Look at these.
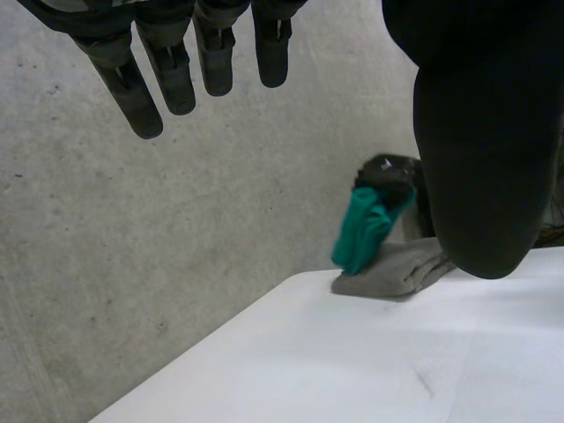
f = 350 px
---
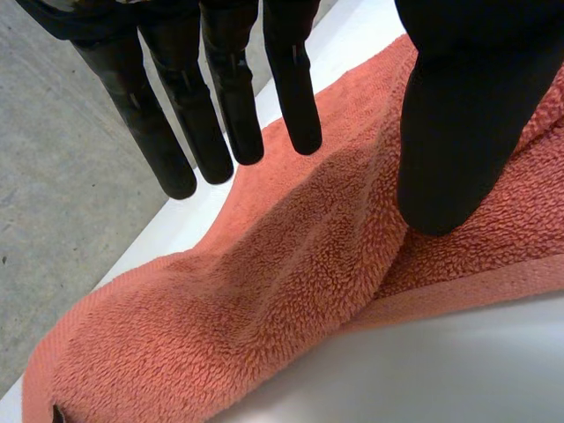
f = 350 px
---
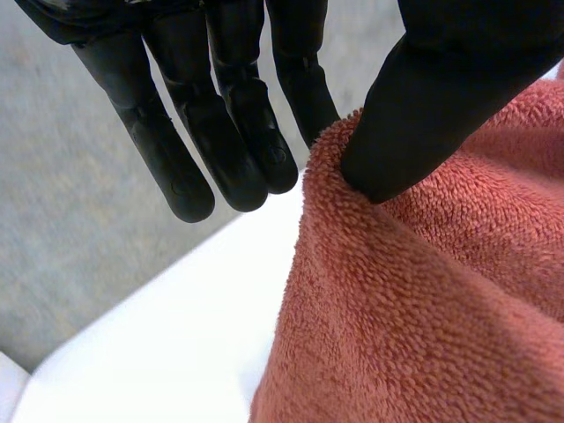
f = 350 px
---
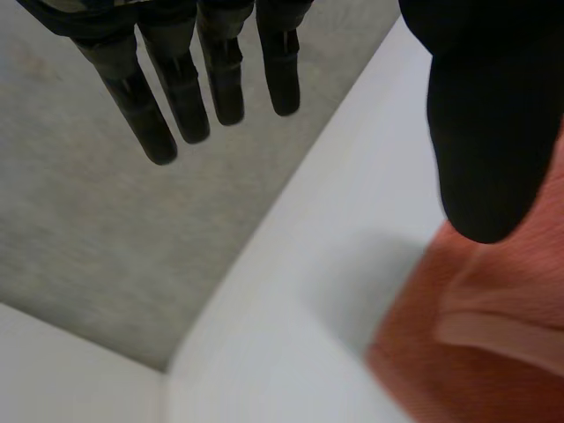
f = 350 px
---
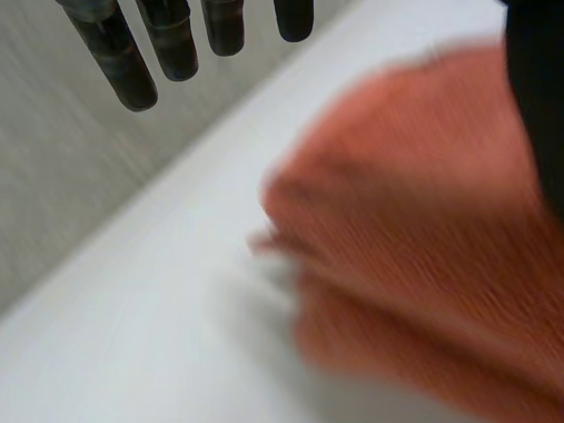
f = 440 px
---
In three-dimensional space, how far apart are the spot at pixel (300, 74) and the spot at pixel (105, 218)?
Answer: A straight line from the spot at pixel (300, 74) to the spot at pixel (105, 218) would be 34.2 centimeters long.
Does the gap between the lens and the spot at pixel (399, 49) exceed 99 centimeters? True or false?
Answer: False.
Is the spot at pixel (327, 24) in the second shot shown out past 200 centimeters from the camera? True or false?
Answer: False.
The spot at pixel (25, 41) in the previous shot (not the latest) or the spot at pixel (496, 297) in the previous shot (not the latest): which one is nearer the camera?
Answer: For the spot at pixel (25, 41) in the previous shot (not the latest) versus the spot at pixel (496, 297) in the previous shot (not the latest), closer to the camera is the spot at pixel (496, 297) in the previous shot (not the latest).
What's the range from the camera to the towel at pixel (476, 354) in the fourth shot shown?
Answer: As far as I can tell, the towel at pixel (476, 354) in the fourth shot shown is 17.4 centimeters from the camera.
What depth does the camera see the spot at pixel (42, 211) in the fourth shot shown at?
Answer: The camera's distance to the spot at pixel (42, 211) in the fourth shot shown comes out to 51.3 centimeters.
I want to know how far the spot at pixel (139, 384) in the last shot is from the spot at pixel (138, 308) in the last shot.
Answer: The spot at pixel (139, 384) in the last shot and the spot at pixel (138, 308) in the last shot are 8.6 centimeters apart.
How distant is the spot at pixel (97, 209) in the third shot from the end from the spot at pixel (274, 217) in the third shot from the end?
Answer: The distance separating the spot at pixel (274, 217) in the third shot from the end and the spot at pixel (97, 209) in the third shot from the end is roughly 30.3 centimeters.
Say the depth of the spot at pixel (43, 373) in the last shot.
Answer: The spot at pixel (43, 373) in the last shot has a depth from the camera of 37.9 centimeters.
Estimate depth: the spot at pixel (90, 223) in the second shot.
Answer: The spot at pixel (90, 223) in the second shot lies at roughly 45.4 centimeters from the camera.
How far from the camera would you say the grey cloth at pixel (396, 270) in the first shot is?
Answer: Measured from the camera, the grey cloth at pixel (396, 270) in the first shot is 63.6 centimeters away.
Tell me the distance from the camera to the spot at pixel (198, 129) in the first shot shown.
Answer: Along the camera's viewing axis, the spot at pixel (198, 129) in the first shot shown is 86.4 centimeters out.
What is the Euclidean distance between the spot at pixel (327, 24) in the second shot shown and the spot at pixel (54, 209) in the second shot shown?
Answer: The spot at pixel (327, 24) in the second shot shown and the spot at pixel (54, 209) in the second shot shown sit about 55.4 centimeters from each other.
